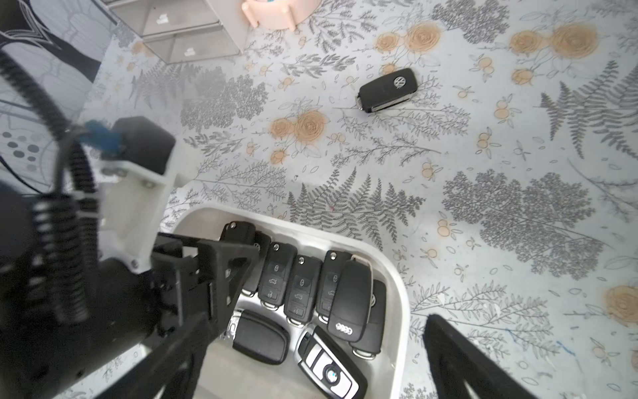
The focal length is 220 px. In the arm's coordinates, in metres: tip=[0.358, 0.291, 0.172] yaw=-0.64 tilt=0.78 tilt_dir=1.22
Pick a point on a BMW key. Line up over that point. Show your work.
BMW key: at (329, 370)
Spot straight below the gripper: (352, 295)
Error right in the image: about -0.027 m
Error up in the image: about -0.068 m
Image right, in the arm's axes = (cos(yaw), sin(yaw)) = (cos(-0.64), sin(-0.64)) = (0.802, -0.597)
Image up, in the arm's axes = (-sin(yaw), cos(yaw)) = (0.597, 0.802)
Move = error right * image right + error up * image up = -0.027 * (0.802, -0.597) + (-0.068) * (0.597, 0.802) = (-0.062, -0.038) m
New position = tip + move = (0.358, 0.291) + (-0.062, -0.038) = (0.296, 0.253) m
Length of the move = sqrt((-0.062)^2 + (-0.038)^2) = 0.073 m
Lined up before moving (within 0.02 m)? 0.073 >= 0.02, so no
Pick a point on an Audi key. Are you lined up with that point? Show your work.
Audi key: at (348, 303)
Spot straight below the gripper: (352, 295)
Error right in the image: about -0.004 m
Error up in the image: about -0.008 m
Image right, in the arm's axes = (cos(yaw), sin(yaw)) = (cos(-0.64), sin(-0.64)) = (0.802, -0.597)
Image up, in the arm's axes = (-sin(yaw), cos(yaw)) = (0.597, 0.802)
Move = error right * image right + error up * image up = -0.004 * (0.802, -0.597) + (-0.008) * (0.597, 0.802) = (-0.008, -0.004) m
New position = tip + move = (0.358, 0.291) + (-0.008, -0.004) = (0.350, 0.287) m
Length of the move = sqrt((-0.008)^2 + (-0.004)^2) = 0.009 m
Lined up (within 0.02 m)? 0.009 < 0.02, so yes
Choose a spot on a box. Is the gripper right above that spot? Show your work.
Box: at (403, 311)
Spot straight below the gripper: (352, 295)
Error right in the image: about 0.041 m
Error up in the image: about -0.007 m
Image right, in the arm's axes = (cos(yaw), sin(yaw)) = (cos(-0.64), sin(-0.64)) = (0.802, -0.597)
Image up, in the arm's axes = (-sin(yaw), cos(yaw)) = (0.597, 0.802)
Move = error right * image right + error up * image up = 0.041 * (0.802, -0.597) + (-0.007) * (0.597, 0.802) = (0.029, -0.030) m
New position = tip + move = (0.358, 0.291) + (0.029, -0.030) = (0.387, 0.261) m
Length of the move = sqrt(0.029^2 + (-0.030)^2) = 0.042 m
Lined up (within 0.02 m)? 0.042 >= 0.02, so no
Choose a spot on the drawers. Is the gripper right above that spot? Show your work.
Drawers: at (193, 48)
Spot straight below the gripper: (352, 295)
Error right in the image: about -0.233 m
Error up in the image: about 0.328 m
Image right, in the arm's axes = (cos(yaw), sin(yaw)) = (cos(-0.64), sin(-0.64)) = (0.802, -0.597)
Image up, in the arm's axes = (-sin(yaw), cos(yaw)) = (0.597, 0.802)
Move = error right * image right + error up * image up = -0.233 * (0.802, -0.597) + 0.328 * (0.597, 0.802) = (0.009, 0.402) m
New position = tip + move = (0.358, 0.291) + (0.009, 0.402) = (0.367, 0.693) m
Length of the move = sqrt(0.009^2 + 0.402^2) = 0.402 m
Lined up (within 0.02 m)? 0.402 >= 0.02, so no
